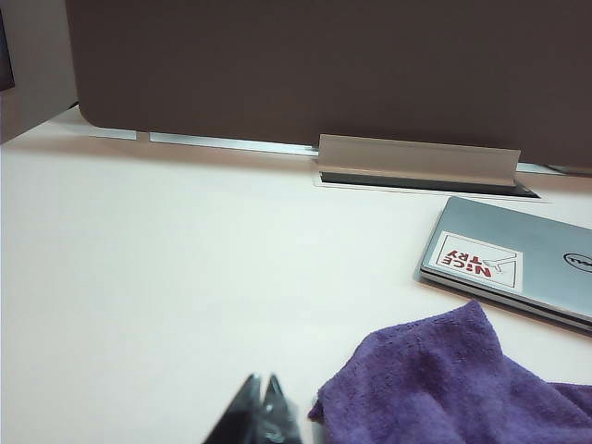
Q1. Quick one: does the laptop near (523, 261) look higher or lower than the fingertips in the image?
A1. Higher.

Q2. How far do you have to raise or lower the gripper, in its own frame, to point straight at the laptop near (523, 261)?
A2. 7.2in down.

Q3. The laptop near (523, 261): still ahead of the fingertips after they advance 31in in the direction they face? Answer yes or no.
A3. No.

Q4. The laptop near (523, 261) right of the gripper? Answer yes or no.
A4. Yes.

